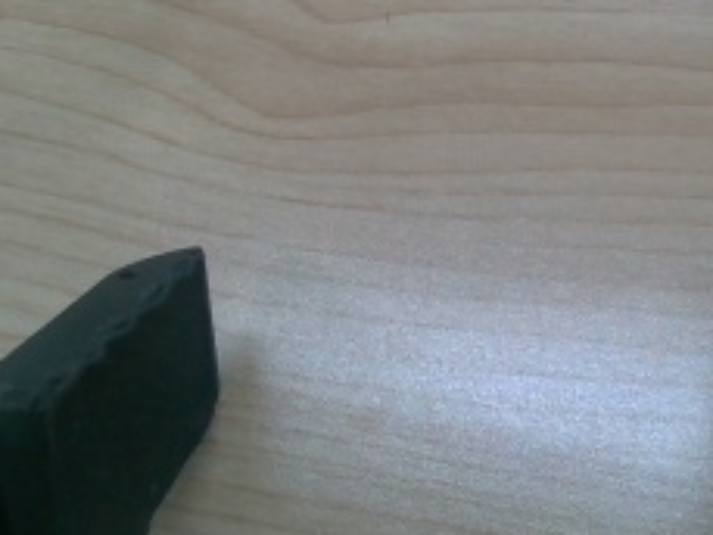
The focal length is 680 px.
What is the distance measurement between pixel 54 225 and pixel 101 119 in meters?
0.022

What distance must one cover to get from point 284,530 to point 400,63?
0.084m

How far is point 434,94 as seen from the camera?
0.124 m

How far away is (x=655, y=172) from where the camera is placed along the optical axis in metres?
0.112

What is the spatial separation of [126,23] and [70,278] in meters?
0.056

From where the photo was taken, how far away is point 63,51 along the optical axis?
0.458ft

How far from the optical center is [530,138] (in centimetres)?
11.8

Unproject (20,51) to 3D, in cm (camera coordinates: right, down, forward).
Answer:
(-6.5, -4.3, 14.1)

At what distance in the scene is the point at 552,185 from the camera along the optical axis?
11.3 centimetres

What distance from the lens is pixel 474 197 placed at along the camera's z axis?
11.4 cm

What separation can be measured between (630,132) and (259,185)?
6.6 cm

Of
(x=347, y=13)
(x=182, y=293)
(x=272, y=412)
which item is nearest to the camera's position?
(x=182, y=293)

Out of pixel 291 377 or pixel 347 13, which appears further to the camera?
pixel 347 13

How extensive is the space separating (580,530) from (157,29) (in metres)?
0.120

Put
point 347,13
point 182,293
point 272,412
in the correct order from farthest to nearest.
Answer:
1. point 347,13
2. point 272,412
3. point 182,293

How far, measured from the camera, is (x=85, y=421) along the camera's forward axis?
0.213 ft

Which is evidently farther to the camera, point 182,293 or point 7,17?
point 7,17

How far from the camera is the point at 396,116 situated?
0.404 feet

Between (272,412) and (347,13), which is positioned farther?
(347,13)

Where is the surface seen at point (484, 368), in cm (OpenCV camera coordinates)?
(1.9, 1.5, 10.1)

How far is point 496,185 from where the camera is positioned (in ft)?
0.375

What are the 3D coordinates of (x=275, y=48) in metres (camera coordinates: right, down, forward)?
(-0.015, -0.043, 0.134)

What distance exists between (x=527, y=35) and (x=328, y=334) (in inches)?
2.79
